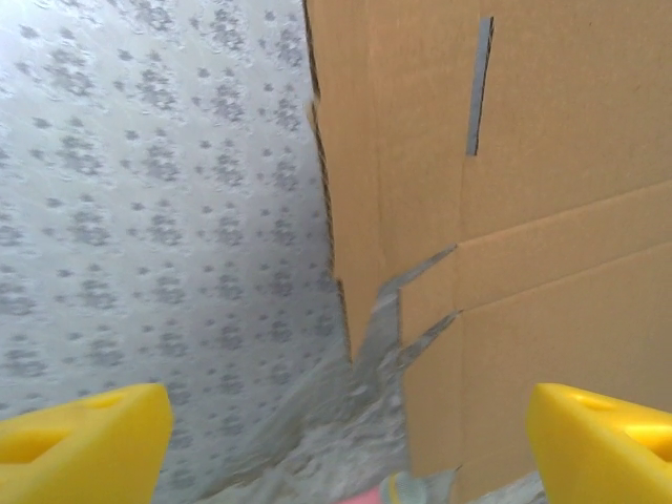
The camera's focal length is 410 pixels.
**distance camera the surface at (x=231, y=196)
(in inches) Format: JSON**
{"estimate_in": 22.8}

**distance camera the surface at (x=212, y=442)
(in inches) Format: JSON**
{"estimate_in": 27.3}

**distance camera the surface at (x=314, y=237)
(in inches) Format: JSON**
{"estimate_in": 26.6}

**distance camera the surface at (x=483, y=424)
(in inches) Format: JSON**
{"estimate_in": 12.8}

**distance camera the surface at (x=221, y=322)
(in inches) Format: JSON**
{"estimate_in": 24.9}

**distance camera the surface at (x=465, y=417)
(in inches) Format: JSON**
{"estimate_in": 12.3}

